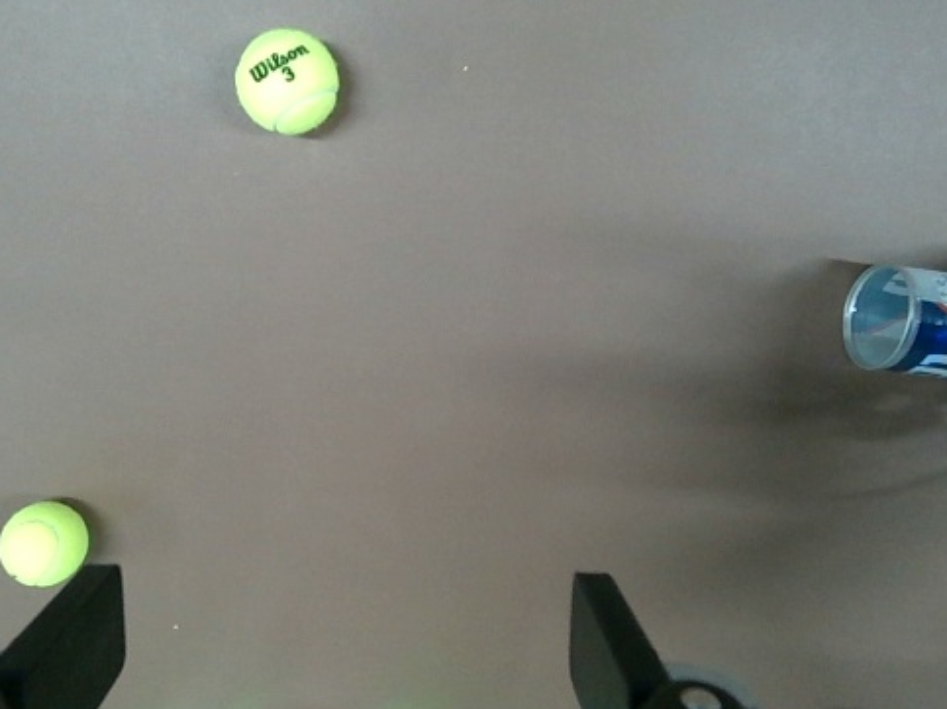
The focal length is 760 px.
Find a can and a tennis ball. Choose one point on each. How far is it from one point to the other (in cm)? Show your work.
Can: at (914, 320), depth ≈ 48.0 cm
Tennis ball: at (287, 69), depth ≈ 48.9 cm
Offset in the image plane ≈ 43.2 cm
Depth offset = 48.9 − 48.0 = 0.9 cm
Straight-line distance = √(offset in the image plane² + depth offset²) = √(43.2² + 0.9²) = 43.2 cm
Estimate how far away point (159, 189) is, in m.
0.571
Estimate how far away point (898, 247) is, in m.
0.556
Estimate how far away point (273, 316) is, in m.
0.593
